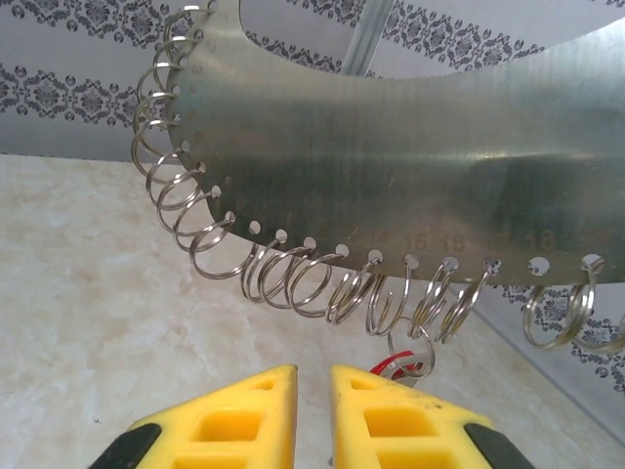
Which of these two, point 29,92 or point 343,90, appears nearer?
point 343,90

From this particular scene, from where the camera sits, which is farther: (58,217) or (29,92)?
(29,92)

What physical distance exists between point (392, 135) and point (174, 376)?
12.66 inches

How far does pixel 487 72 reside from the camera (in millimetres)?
87

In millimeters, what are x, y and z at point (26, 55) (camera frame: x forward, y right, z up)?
(528, -397, 255)

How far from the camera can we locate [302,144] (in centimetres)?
10.8

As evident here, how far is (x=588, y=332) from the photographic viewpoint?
525 mm

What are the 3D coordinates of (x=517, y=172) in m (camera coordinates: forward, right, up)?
(0.085, 0.046, 0.015)

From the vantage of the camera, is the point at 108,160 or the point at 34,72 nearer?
the point at 34,72

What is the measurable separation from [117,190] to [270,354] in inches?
13.43

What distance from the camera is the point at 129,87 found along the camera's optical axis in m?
0.621

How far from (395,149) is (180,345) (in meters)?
0.338

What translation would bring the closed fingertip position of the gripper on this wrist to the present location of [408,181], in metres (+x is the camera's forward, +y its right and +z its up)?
(0.003, 0.023, 0.050)

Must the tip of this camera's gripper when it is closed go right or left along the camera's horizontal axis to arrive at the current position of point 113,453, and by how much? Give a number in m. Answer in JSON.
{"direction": "left", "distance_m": 0.031}

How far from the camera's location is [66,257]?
1.357 feet

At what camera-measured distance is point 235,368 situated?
371mm

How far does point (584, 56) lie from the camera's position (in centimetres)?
7.8

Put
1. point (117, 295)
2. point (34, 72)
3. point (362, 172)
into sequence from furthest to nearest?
point (34, 72), point (117, 295), point (362, 172)

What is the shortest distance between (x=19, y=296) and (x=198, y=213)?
257 millimetres

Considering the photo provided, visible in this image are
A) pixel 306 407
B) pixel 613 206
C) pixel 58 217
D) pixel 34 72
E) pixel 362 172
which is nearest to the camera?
pixel 613 206

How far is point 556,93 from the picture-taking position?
3.17 inches

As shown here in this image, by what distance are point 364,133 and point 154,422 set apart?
7.9 centimetres

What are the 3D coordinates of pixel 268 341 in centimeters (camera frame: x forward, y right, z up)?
(41.4, -4.8, -11.1)

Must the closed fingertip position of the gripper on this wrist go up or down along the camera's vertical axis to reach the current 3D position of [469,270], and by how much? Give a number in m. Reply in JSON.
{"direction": "up", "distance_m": 0.028}

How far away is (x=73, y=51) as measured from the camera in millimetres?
554

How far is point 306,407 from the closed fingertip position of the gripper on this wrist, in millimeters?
296

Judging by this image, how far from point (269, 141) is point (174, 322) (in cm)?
32.8
